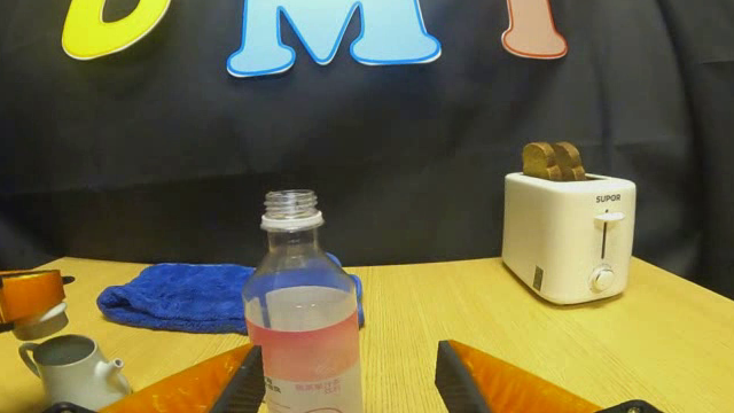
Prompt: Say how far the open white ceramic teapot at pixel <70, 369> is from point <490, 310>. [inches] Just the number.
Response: 16.6

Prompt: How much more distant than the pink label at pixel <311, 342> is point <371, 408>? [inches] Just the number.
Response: 3.4

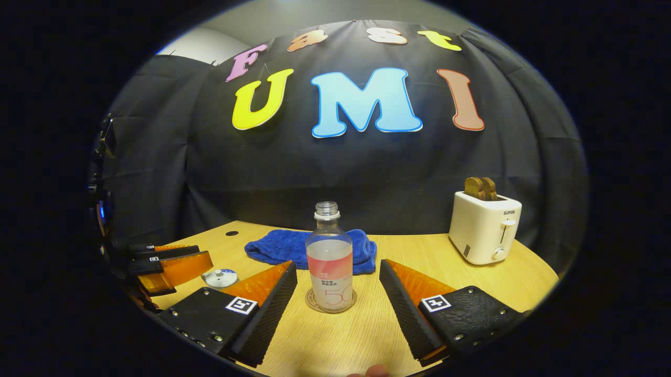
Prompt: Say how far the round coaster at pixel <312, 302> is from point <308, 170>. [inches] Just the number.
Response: 17.6

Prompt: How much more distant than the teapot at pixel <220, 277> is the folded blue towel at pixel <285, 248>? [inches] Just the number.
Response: 7.8

